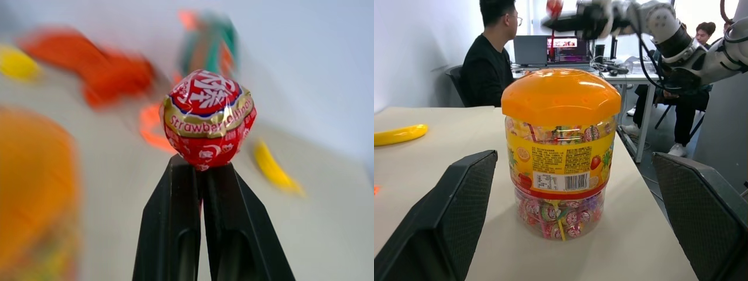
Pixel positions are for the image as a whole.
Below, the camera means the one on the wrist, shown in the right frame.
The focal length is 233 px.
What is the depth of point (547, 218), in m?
0.285
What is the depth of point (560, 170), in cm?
24.3
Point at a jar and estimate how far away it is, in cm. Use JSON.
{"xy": [561, 147], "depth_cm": 23.2}
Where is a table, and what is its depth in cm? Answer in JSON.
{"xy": [444, 176], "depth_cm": 7.0}
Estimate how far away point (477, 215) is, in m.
0.078
